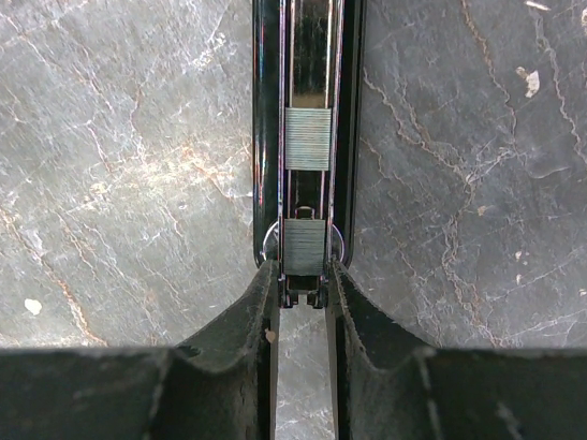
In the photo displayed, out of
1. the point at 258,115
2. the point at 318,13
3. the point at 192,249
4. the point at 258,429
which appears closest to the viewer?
the point at 258,429

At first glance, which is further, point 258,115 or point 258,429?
point 258,115

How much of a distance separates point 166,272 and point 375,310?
9.5 cm

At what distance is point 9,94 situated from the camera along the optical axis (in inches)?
5.48

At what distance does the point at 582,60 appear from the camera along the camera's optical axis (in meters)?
0.131

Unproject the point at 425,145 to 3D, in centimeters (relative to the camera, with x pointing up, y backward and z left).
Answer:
(2.6, -14.3, -4.6)

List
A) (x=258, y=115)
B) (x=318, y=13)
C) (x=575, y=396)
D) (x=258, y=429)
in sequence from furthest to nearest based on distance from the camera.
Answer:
(x=258, y=115) → (x=318, y=13) → (x=258, y=429) → (x=575, y=396)

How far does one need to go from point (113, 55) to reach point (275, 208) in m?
0.071

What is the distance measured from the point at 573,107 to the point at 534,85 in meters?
0.017

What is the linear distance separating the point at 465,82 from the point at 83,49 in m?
0.123

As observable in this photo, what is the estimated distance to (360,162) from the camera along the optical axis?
0.479ft

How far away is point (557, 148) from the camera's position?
143 millimetres

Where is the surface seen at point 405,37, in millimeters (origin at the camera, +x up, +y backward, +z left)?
(58, -130, -35)

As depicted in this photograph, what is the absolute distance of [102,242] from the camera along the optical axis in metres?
0.160

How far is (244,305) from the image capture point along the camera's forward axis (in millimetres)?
104

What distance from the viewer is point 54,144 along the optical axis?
5.73 inches

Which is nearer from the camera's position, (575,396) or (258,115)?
(575,396)

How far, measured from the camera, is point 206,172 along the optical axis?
0.487ft

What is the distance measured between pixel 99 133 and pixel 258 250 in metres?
0.068

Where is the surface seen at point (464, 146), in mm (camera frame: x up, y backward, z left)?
(26, -143, -59)

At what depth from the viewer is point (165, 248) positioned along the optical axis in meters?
0.160

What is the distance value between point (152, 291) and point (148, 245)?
2.0 cm
